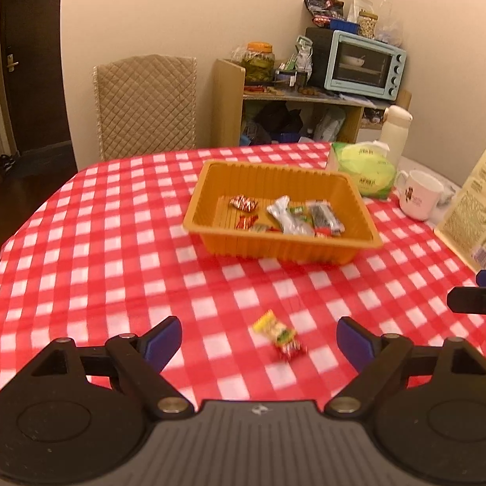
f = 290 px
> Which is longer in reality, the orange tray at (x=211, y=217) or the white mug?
The orange tray
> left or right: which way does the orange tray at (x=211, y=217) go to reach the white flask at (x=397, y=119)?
Right
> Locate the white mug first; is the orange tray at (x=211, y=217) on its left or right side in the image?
Left
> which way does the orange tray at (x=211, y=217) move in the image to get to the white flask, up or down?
Up
